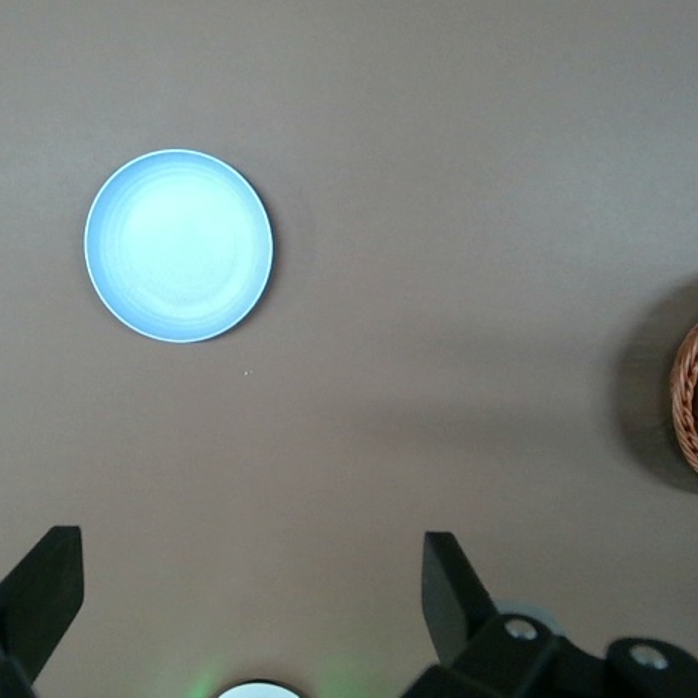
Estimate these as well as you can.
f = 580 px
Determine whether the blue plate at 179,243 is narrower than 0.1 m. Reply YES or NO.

NO.

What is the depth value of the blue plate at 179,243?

Approximately 0.618 m.

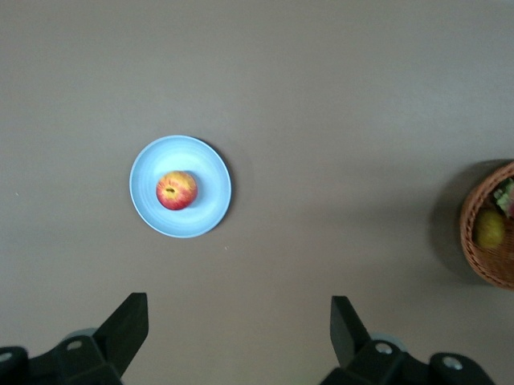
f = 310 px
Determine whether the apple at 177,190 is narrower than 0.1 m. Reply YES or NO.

YES.

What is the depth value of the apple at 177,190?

Approximately 0.560 m.

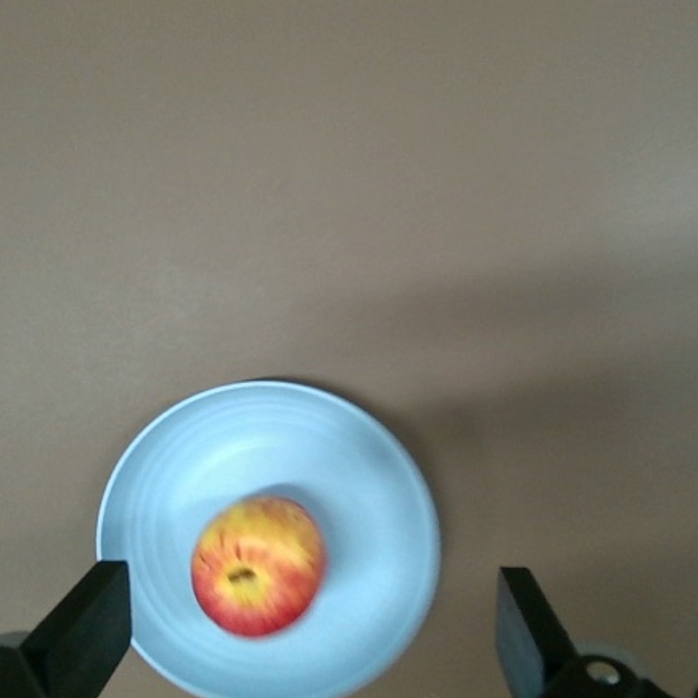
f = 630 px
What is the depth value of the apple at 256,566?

Approximately 0.324 m.

